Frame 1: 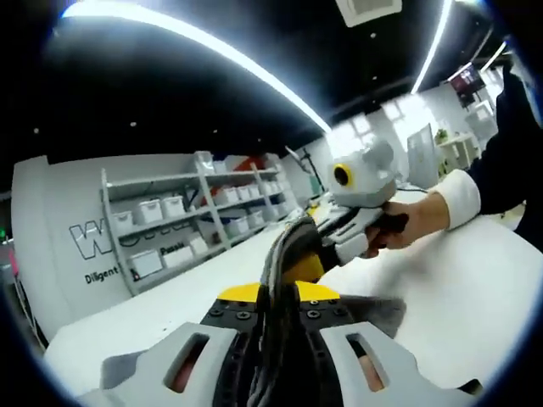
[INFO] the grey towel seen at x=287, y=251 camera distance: 15 cm.
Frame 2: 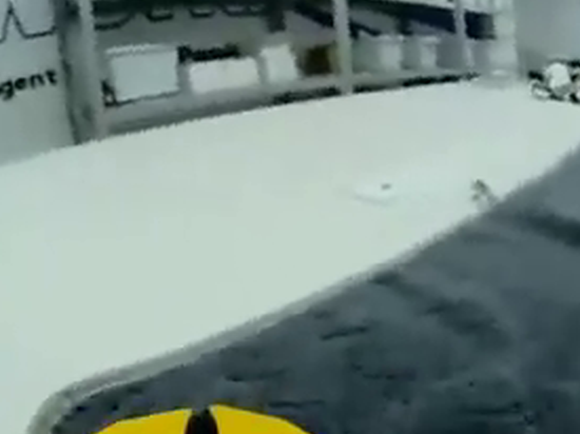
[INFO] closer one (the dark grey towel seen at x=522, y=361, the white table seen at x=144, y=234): The dark grey towel.
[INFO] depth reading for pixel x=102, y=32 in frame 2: 224 cm.
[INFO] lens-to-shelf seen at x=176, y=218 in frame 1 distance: 199 cm.
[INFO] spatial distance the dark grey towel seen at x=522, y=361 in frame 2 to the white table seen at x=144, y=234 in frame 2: 28 cm.
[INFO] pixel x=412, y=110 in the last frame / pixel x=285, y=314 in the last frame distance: 75 cm.
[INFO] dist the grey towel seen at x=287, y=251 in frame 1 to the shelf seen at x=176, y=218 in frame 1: 222 cm.
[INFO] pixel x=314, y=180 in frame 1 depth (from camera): 222 cm.
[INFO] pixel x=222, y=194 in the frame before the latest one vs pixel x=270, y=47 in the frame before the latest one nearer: Pixel x=270, y=47 in the frame before the latest one.
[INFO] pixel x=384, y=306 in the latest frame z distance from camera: 22 cm.
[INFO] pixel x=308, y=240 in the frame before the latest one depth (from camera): 16 cm.
